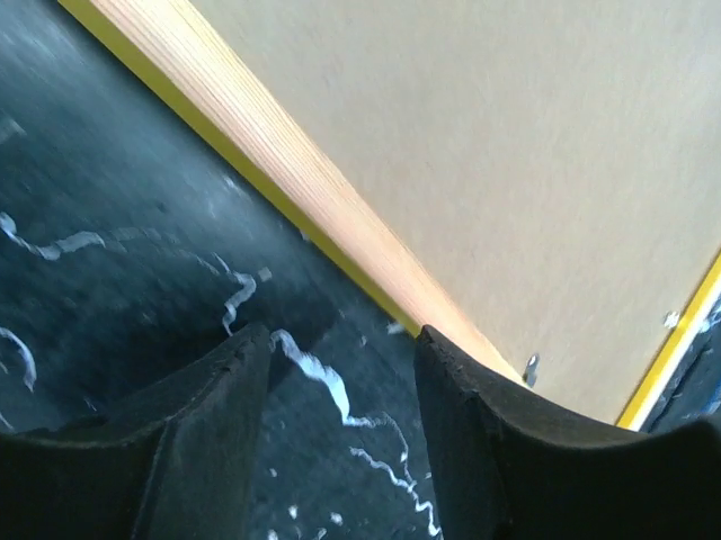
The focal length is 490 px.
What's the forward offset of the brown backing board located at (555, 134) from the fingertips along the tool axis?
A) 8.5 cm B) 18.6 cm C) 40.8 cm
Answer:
A
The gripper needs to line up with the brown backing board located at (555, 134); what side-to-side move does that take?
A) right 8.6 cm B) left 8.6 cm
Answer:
A
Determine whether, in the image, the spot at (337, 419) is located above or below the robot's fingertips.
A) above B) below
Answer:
B
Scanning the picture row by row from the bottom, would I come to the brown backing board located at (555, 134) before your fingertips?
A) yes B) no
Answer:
B
